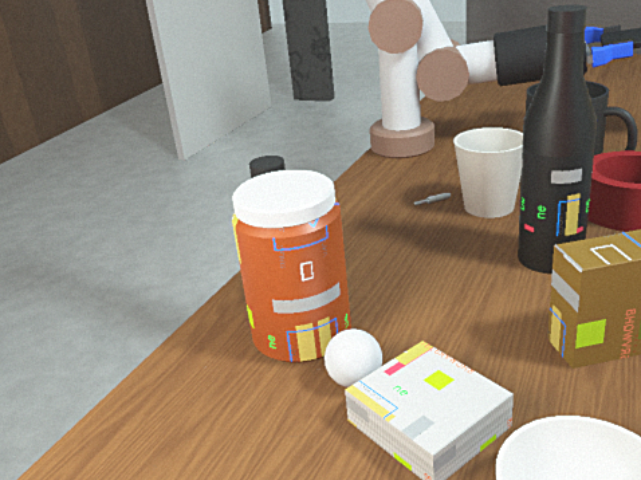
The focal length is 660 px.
### From the box @ (429, 412), how far is the ball @ (352, 357)?
0.072 m.

### If I'm looking through this camera, how far away is the box @ (429, 412)?
0.424 m.

### What depth does the camera see the ball @ (352, 357) at?
0.471 m.

### Which of the point at (192, 65) and the cup @ (490, 169) is at the greater distance from the camera?
The point at (192, 65).

### Estimate how far from the lens the point at (416, 90) is.
0.872 m.

### Depth to the point at (337, 149), please.
2.750 m.

### What's the length of the vector from the cup @ (490, 169) to the point at (558, 129)?
0.141 m.

### Could you check if the point at (386, 428) is closer to the camera than 0.2 m?
No.

